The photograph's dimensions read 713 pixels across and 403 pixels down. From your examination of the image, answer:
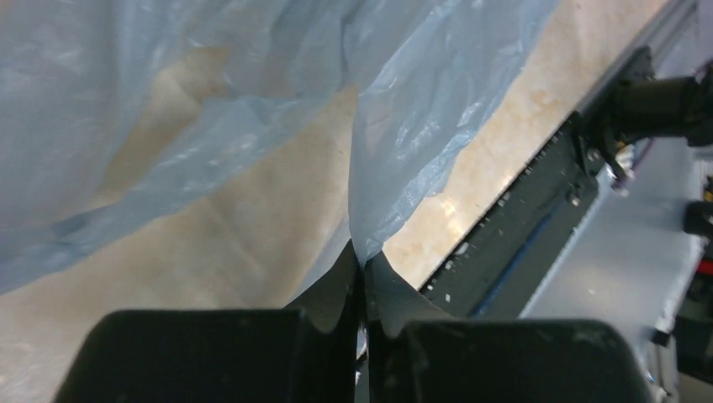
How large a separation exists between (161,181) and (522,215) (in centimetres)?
29.0

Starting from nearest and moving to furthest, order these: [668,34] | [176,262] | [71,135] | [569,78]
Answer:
[71,135], [176,262], [569,78], [668,34]

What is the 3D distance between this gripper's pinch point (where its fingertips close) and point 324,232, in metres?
0.06

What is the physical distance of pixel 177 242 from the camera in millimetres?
161

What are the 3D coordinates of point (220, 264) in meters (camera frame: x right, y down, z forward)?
(-0.068, 0.030, 0.173)

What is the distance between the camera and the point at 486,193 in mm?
295

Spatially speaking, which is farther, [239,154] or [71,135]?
[239,154]

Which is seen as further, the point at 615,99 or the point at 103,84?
the point at 615,99

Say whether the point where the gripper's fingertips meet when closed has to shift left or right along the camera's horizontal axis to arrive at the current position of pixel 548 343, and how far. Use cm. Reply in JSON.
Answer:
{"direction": "right", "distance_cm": 1.6}

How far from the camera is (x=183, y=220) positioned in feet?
0.53

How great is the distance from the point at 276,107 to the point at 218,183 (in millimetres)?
46

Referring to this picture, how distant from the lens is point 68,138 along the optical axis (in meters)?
0.13

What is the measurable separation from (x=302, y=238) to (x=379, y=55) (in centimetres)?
11.2

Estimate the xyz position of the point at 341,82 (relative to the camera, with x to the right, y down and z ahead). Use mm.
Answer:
(-11, -65, 199)

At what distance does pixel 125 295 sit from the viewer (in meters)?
0.15

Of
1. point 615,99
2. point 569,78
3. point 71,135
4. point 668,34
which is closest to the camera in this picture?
point 71,135

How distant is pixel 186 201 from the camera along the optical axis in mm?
160

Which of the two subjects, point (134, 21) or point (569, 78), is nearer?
point (134, 21)

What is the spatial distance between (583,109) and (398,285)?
37.4cm

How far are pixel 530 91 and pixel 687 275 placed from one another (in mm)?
735

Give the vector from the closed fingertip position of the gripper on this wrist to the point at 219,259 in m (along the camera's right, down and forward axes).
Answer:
(-0.068, 0.008, 0.023)

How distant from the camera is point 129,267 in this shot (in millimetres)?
150

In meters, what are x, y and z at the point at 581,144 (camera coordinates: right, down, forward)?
(0.223, -0.058, 0.366)

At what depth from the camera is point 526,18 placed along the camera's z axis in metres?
0.29

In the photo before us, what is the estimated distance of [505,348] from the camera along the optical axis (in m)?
0.03

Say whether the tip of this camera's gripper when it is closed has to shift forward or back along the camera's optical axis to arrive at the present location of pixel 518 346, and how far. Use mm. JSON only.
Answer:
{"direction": "back", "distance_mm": 118}

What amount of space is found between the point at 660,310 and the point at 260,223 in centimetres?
79.4
